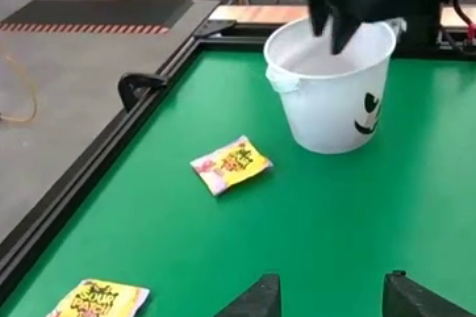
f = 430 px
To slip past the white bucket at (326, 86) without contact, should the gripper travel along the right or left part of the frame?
Left
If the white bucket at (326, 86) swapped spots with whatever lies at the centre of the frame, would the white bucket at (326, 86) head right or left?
Left
